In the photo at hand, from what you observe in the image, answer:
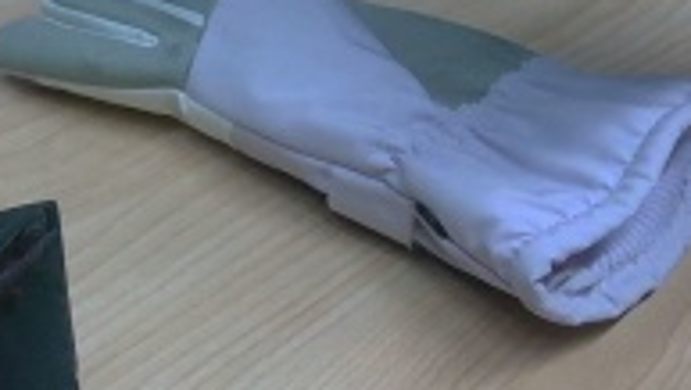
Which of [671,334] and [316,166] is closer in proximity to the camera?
[671,334]

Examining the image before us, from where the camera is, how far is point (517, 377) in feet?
0.575

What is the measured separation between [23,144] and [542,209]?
0.170 metres

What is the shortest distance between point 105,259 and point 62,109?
91 mm

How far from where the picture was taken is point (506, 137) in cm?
20.7

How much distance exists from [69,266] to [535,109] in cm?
13.3

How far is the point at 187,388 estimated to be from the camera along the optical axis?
17.1 cm

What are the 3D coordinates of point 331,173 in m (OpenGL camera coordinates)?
(-0.004, 0.006, -0.212)

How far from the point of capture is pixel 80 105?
280 mm

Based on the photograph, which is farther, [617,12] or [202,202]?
[617,12]

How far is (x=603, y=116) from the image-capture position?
20.7 cm

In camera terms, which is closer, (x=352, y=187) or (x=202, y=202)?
(x=352, y=187)

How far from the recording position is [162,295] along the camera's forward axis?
0.644 ft

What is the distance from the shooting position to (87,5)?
0.296 meters

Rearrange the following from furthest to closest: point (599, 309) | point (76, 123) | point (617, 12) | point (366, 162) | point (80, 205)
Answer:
1. point (617, 12)
2. point (76, 123)
3. point (80, 205)
4. point (366, 162)
5. point (599, 309)

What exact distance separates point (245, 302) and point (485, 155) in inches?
2.79

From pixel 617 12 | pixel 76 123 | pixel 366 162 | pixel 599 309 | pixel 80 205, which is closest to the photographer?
pixel 599 309

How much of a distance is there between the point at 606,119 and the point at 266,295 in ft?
0.328

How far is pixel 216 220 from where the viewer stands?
0.224m

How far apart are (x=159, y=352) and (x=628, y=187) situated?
0.118 metres

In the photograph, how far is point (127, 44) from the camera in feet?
0.865

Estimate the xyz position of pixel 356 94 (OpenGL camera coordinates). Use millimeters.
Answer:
(3, 28, -217)

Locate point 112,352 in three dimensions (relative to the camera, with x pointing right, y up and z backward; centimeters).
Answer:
(-5.3, -3.6, -17.9)
